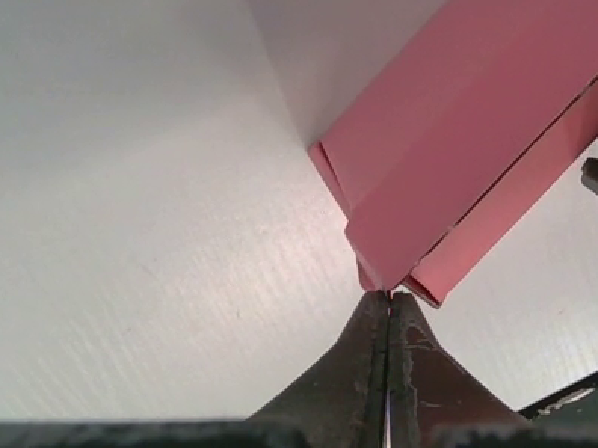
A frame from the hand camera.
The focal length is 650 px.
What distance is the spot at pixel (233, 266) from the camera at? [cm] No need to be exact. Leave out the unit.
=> 24
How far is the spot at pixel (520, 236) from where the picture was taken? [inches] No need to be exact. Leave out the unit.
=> 10
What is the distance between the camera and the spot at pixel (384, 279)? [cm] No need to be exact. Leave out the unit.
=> 14
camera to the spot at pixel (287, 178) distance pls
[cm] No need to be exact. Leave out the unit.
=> 23
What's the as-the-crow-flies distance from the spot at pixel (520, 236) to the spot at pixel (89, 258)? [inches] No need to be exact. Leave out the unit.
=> 6
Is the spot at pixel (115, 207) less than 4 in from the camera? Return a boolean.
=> false
